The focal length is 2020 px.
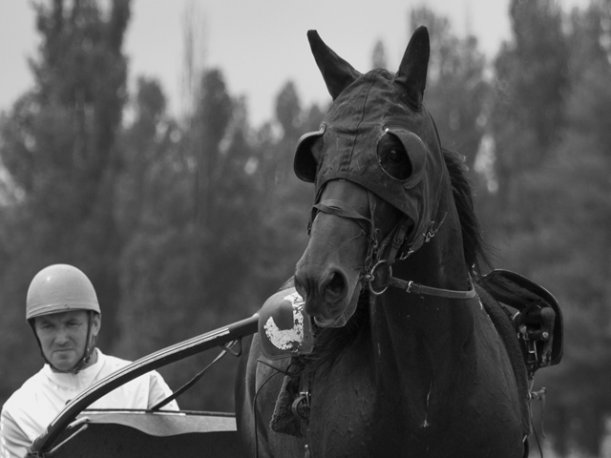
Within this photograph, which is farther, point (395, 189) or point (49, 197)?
point (49, 197)

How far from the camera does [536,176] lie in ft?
206

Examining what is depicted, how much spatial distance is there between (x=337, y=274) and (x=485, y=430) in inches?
51.7

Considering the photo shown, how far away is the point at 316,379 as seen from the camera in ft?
25.8

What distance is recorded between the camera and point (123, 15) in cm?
7259

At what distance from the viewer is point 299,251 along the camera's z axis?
74.0 metres

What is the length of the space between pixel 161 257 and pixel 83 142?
12576mm

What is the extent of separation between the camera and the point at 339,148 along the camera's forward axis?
7.00 metres

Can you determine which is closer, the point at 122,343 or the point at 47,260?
the point at 122,343

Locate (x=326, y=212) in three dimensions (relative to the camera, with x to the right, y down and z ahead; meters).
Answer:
(0.07, -0.06, 6.71)

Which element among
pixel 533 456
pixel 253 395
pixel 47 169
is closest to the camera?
pixel 253 395

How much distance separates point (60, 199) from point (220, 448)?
59.0 m

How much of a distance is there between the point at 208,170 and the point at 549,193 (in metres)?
10.5

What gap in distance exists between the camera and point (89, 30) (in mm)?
72100

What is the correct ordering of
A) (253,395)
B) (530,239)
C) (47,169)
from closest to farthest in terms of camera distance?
(253,395) < (530,239) < (47,169)

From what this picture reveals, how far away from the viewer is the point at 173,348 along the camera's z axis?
9909 millimetres

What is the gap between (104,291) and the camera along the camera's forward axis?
67282mm

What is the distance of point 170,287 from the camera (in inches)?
2303

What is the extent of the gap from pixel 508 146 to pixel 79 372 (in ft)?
188

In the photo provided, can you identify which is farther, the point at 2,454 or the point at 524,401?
the point at 2,454

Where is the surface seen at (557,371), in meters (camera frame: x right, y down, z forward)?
(7.16, 4.06, 57.56)

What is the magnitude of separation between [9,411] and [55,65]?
6224cm

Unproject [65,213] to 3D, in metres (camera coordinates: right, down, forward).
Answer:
(-8.26, -0.54, 69.66)
